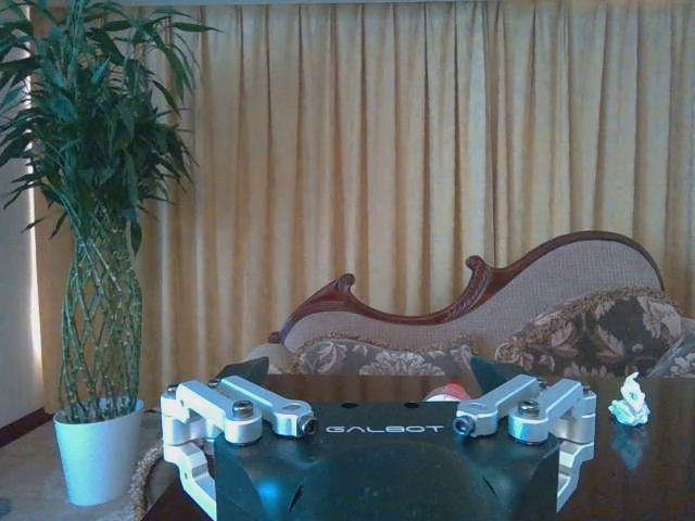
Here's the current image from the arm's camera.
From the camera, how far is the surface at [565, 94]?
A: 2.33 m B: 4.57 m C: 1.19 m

A

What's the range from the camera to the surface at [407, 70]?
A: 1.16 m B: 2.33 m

B

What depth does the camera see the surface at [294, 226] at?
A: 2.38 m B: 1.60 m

A

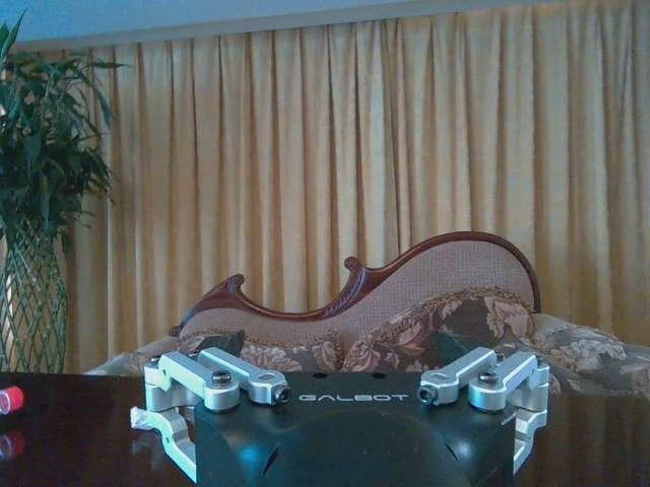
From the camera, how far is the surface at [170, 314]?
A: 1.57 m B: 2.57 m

B

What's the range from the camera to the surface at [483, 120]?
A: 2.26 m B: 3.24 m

A

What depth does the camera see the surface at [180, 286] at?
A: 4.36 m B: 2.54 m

B

